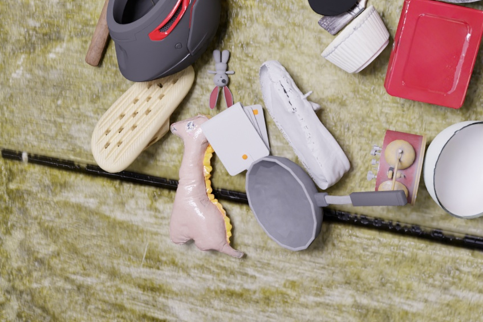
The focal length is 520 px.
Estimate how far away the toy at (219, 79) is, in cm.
98.4
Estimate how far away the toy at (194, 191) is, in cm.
101.2
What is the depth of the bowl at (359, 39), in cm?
85.4
